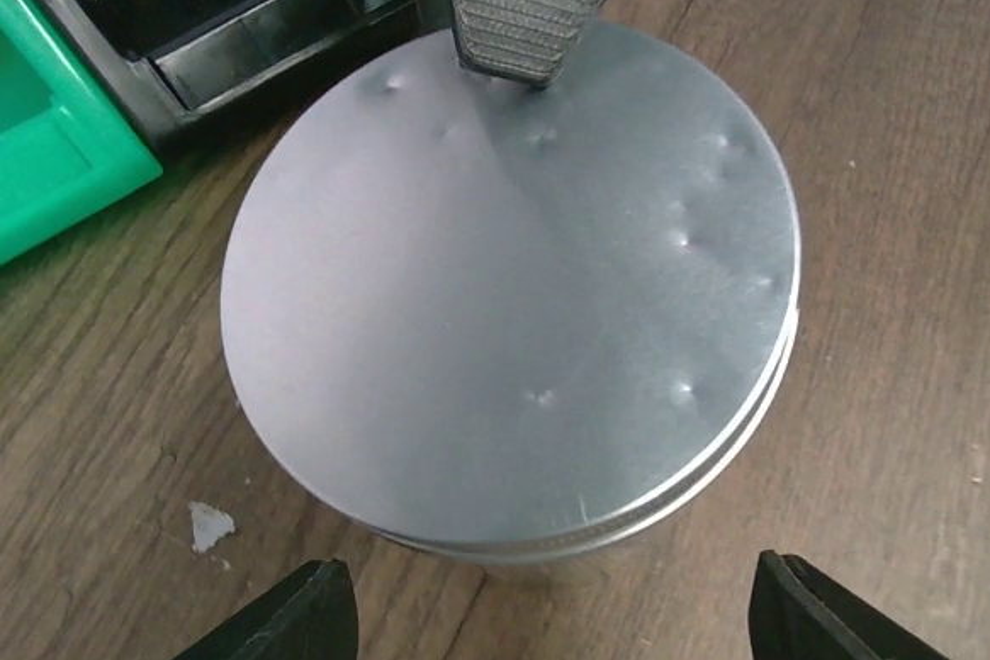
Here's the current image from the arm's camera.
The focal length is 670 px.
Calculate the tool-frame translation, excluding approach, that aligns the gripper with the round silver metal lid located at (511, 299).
left: 0.6 cm, then up: 4.0 cm
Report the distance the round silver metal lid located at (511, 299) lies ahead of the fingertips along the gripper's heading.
1.6 cm
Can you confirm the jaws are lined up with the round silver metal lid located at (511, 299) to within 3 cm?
no
